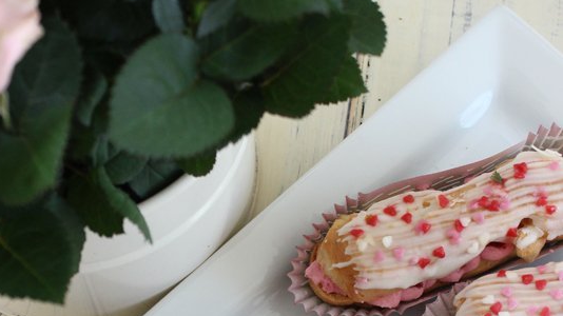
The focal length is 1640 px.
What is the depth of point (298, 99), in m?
0.417
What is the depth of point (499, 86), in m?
0.556
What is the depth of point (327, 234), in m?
0.536
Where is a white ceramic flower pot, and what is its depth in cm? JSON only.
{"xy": [142, 261], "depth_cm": 50.4}
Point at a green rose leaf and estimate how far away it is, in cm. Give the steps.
Position in the image: (38, 119)
Edges: (13, 205), (64, 26)
Apparent size = √((64 - 13)² + (205 - 26)²) = 186 px
True size ≈ 4.4 cm
Depth = focal length × true size / apparent size = 1640 × 4.4 / 186 = 38.8 cm
